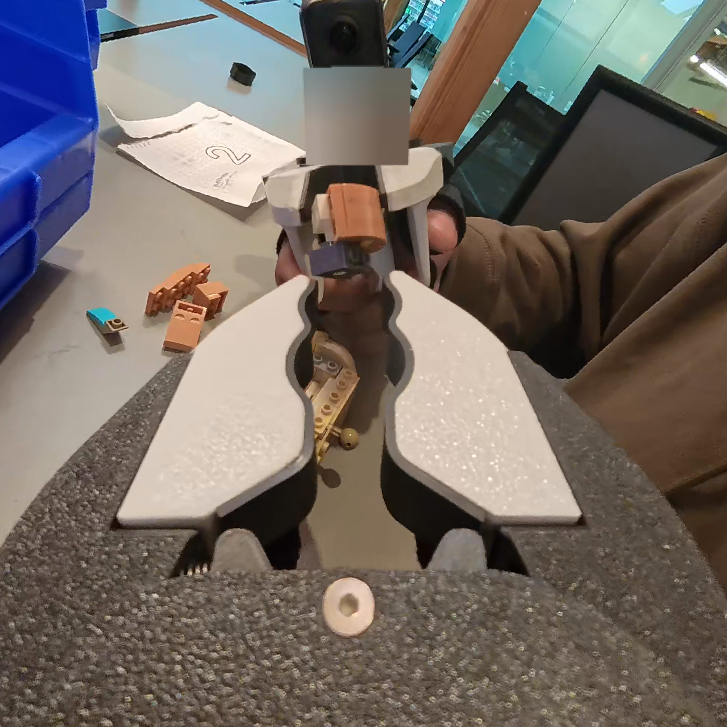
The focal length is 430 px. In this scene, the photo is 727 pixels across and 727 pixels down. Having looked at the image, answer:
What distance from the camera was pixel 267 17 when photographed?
4.718 feet

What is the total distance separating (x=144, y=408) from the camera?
0.267 feet

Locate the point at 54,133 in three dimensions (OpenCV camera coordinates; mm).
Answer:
(-137, -102, 176)

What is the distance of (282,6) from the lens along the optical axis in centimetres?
187.4

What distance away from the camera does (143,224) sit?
28.4 cm

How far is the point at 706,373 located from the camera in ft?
0.777

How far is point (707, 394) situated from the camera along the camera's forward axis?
232 mm

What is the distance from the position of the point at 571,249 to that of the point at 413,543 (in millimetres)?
262

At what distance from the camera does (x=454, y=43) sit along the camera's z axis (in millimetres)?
1342

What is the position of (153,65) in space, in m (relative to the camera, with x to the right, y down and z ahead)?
(-0.369, -0.524, 0.689)

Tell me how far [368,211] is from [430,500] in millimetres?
87

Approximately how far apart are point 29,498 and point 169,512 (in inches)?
5.17

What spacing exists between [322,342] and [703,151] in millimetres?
756

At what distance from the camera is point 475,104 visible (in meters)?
1.430

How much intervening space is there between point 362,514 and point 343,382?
6.5 cm

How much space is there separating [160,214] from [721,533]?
37.0 cm

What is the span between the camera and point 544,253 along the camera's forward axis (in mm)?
340

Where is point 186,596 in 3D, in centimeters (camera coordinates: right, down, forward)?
(-2.1, 2.7, 5.4)
